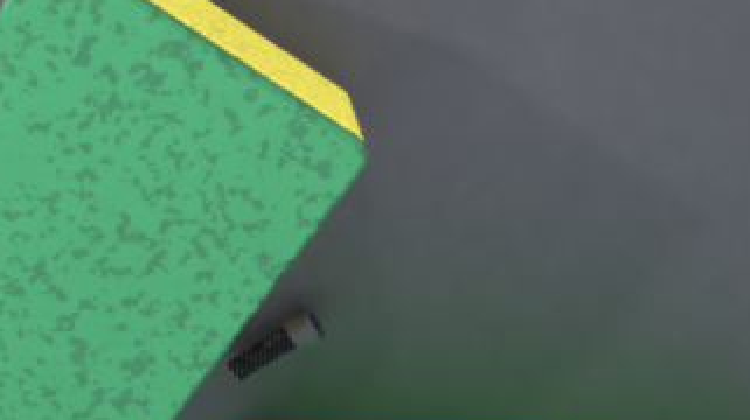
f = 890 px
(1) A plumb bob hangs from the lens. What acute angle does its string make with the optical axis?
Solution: 25°
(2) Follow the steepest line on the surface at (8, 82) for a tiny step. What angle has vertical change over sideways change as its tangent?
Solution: 0°
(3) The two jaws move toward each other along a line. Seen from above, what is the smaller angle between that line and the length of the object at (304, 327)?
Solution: 34°
